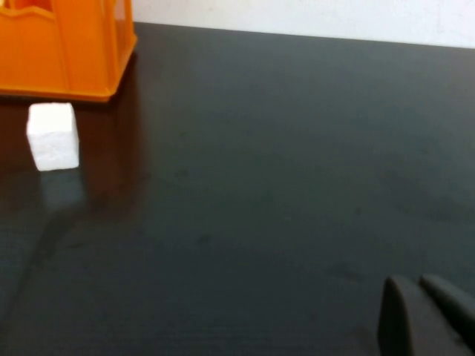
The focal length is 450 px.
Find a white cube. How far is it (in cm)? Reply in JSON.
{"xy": [53, 136], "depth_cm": 30.4}
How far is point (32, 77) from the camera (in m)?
0.373
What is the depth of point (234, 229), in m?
0.291
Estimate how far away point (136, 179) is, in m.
0.321
